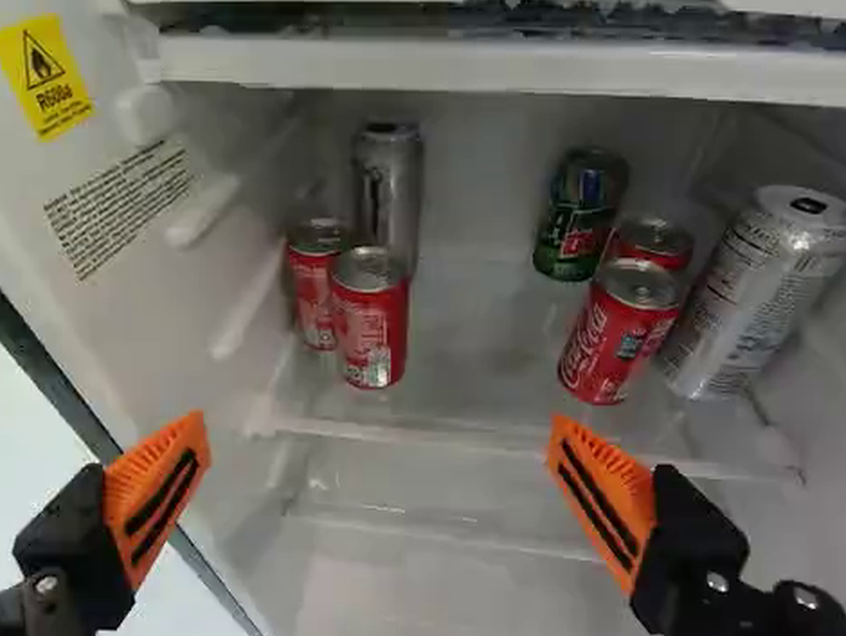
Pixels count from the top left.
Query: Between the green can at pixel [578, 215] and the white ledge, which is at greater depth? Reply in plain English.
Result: That would be the green can.
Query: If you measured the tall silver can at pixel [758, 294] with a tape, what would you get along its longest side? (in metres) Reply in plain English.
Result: I'd guess 0.163 m.
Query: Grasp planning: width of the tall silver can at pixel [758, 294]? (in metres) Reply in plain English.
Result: About 0.066 m, judging by the image.
